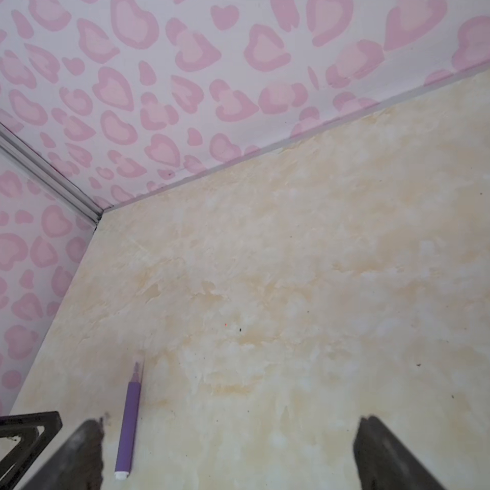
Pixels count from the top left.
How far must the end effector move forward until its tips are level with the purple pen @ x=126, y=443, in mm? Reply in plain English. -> Moving straight along its axis, the tool tip reaches the level of the purple pen @ x=126, y=443 after 191 millimeters.
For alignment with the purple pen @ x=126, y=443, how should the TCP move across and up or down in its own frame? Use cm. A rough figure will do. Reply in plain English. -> The in-plane displacement from the gripper axis to the purple pen @ x=126, y=443 amounts to 11 centimeters left and 28 centimeters down.
